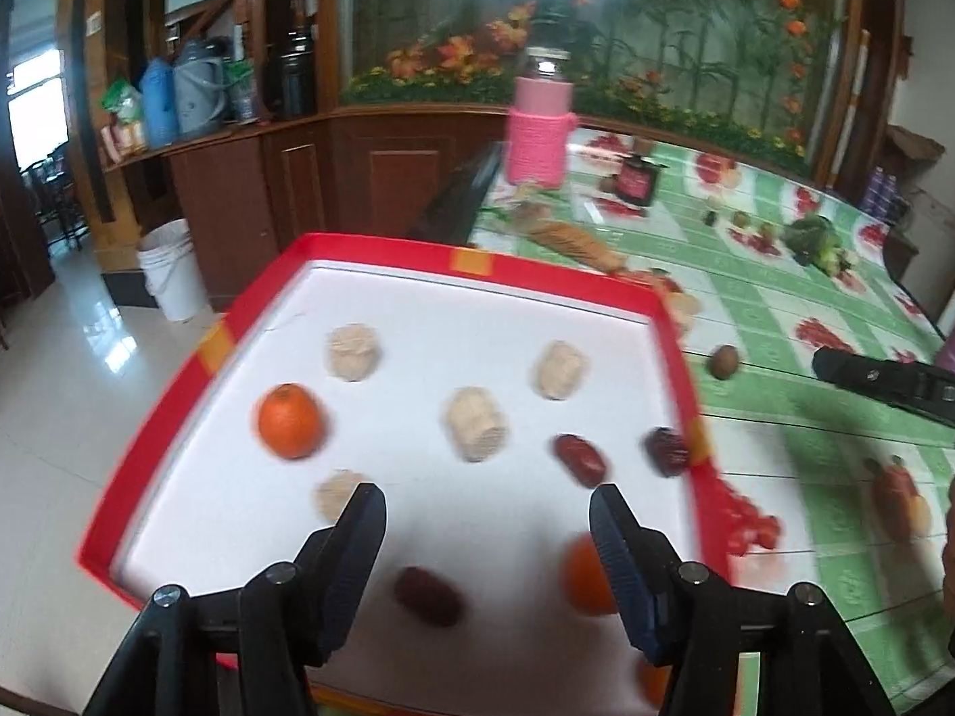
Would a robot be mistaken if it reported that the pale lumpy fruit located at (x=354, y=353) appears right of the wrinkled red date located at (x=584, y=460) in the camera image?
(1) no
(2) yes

2

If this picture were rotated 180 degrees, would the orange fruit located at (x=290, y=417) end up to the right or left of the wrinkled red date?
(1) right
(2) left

1

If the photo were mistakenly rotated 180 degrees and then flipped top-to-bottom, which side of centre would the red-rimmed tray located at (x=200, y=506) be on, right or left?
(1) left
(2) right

2

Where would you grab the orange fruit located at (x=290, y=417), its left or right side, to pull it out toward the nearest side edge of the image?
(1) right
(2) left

2

